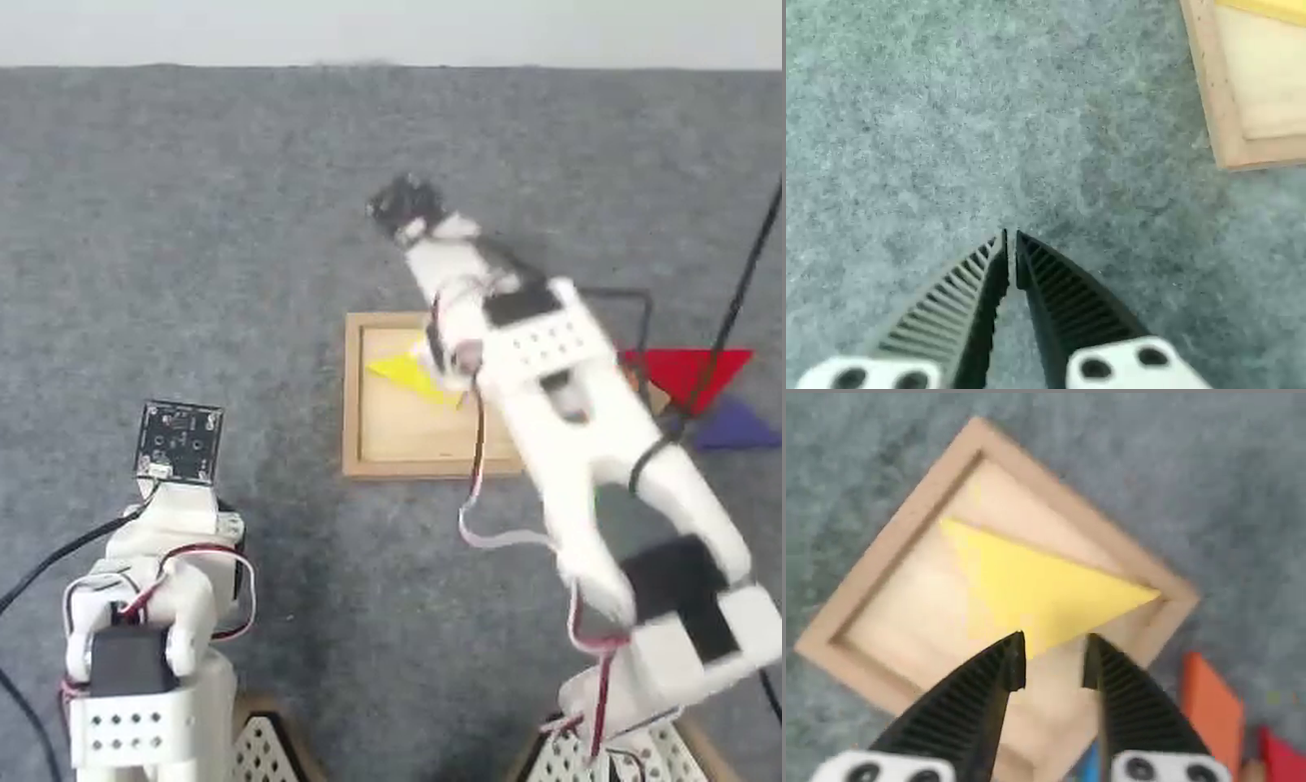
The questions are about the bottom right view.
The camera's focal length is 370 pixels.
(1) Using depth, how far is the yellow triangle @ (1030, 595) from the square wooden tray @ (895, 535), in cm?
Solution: 6.2 centimetres
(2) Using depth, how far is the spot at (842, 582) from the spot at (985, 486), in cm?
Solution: 7.2 centimetres
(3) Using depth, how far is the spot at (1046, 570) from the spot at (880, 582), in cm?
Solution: 7.1 centimetres
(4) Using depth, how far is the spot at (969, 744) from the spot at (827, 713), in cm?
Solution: 11.4 centimetres
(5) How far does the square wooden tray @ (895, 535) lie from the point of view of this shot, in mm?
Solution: 155 millimetres
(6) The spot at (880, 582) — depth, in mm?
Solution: 157 millimetres
